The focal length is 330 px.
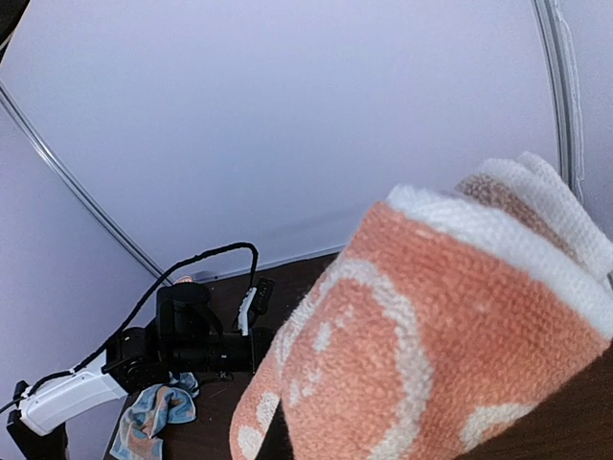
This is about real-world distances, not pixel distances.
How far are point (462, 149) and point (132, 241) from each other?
97.3 centimetres

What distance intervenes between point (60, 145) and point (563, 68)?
120.2cm

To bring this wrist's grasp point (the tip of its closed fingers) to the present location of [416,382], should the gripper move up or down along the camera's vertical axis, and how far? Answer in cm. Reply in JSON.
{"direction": "up", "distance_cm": 2.9}

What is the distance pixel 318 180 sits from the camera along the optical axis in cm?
67.6

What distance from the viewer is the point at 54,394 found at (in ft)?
0.960

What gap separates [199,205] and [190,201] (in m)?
0.028

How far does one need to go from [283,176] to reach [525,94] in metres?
0.516

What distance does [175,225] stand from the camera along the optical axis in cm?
85.9

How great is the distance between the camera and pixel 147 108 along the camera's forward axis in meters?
0.621

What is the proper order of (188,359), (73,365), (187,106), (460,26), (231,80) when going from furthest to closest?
(73,365)
(187,106)
(231,80)
(460,26)
(188,359)

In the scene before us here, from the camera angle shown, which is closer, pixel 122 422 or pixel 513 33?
pixel 513 33

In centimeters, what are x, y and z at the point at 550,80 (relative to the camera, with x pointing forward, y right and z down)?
(43.1, 42.9, -26.6)

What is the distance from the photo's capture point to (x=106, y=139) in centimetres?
69.2

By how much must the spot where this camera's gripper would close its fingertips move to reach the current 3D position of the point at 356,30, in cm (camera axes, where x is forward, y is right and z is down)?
(37.0, 7.3, -37.9)

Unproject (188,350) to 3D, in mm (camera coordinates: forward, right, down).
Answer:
(382, -160, 159)

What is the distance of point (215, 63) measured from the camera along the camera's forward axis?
1.763 feet

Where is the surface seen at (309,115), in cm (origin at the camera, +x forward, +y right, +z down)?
(58.4, -0.3, -21.0)

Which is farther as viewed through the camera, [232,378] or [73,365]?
[73,365]

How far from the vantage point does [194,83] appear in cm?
57.2

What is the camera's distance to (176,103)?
605 mm

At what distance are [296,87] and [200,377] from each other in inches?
25.58

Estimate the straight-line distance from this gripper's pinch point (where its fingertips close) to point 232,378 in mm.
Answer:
612

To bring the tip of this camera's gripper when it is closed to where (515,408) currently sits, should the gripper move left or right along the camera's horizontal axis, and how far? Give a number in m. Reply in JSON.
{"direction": "right", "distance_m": 0.035}

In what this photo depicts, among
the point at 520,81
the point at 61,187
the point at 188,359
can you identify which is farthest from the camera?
the point at 61,187

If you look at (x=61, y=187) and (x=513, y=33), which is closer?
(x=513, y=33)

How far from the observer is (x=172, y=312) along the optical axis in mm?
366

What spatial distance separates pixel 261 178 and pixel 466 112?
44.3 centimetres
